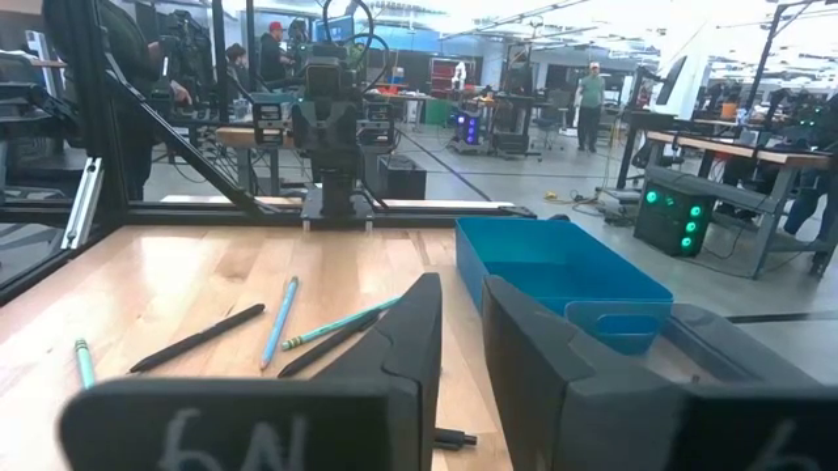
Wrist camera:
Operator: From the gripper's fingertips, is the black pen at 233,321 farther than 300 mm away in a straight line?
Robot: yes
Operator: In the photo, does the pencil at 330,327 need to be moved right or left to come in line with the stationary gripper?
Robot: right
